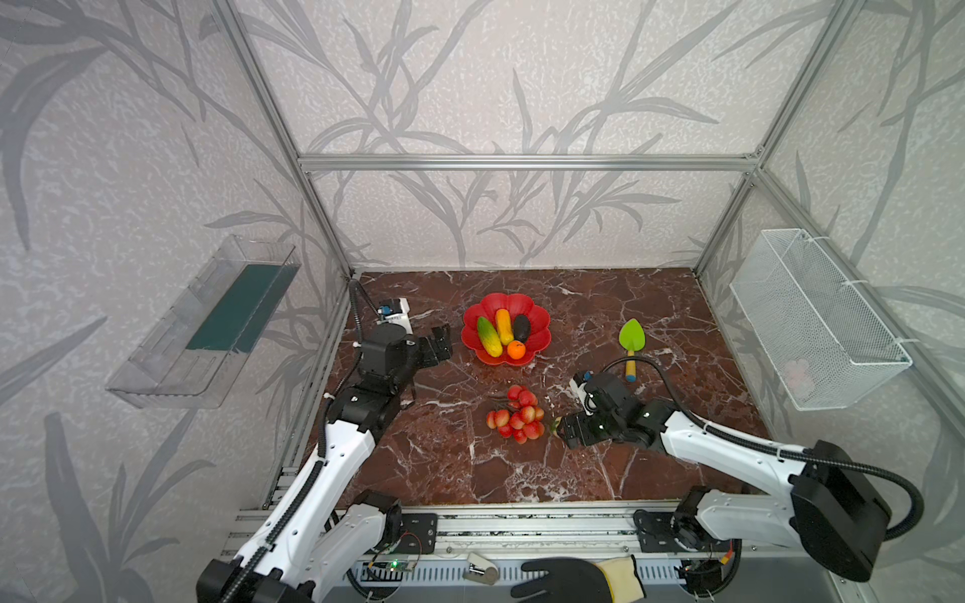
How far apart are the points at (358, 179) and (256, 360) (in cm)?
52.6
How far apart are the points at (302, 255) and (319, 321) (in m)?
0.21
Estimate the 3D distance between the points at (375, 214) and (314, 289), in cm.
28.4
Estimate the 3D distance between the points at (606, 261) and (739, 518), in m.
0.84
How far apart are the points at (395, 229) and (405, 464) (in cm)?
68.1
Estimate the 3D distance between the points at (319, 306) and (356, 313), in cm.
66.2
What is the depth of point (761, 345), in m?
0.82
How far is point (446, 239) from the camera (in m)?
1.19
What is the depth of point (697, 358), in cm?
103.1
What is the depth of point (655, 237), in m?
1.20
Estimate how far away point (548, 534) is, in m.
0.77
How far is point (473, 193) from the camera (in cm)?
105.9
